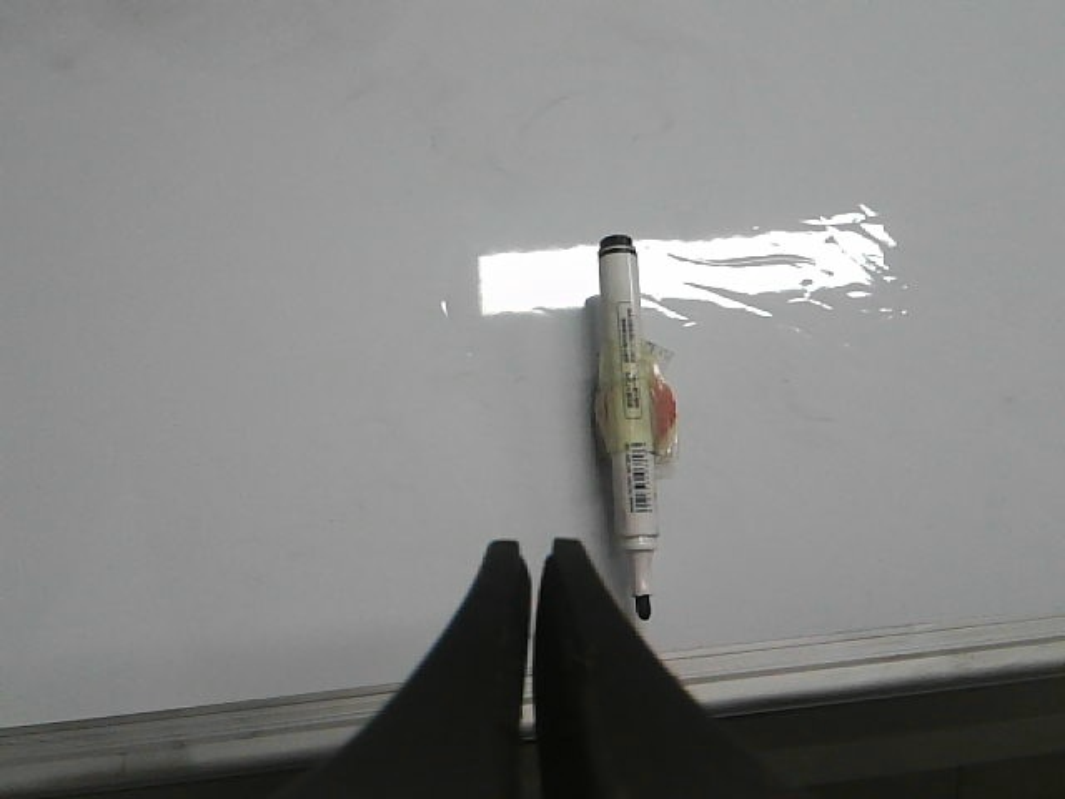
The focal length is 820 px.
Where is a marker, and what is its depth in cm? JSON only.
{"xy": [626, 425], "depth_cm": 28.5}
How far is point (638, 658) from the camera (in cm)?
8.3
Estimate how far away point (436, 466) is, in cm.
29.8
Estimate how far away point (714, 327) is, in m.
0.331
